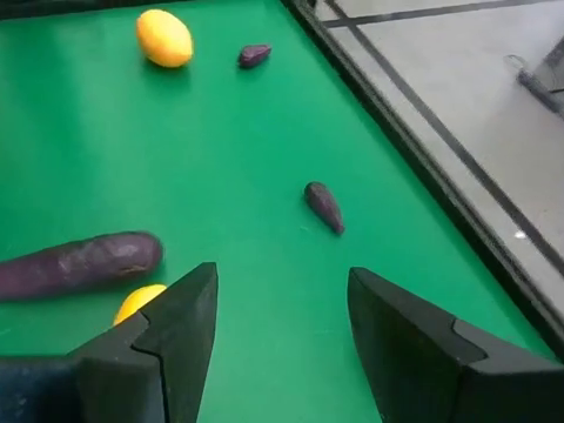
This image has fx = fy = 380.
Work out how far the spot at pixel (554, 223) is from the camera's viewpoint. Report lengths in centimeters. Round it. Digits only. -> 167
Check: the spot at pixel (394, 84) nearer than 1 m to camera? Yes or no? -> No
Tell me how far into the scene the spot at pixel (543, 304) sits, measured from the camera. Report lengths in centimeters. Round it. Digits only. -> 37
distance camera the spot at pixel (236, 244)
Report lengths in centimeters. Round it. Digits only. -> 35
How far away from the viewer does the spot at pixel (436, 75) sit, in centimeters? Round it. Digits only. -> 210
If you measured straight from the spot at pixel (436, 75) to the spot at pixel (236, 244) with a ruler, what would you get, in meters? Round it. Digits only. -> 2.08
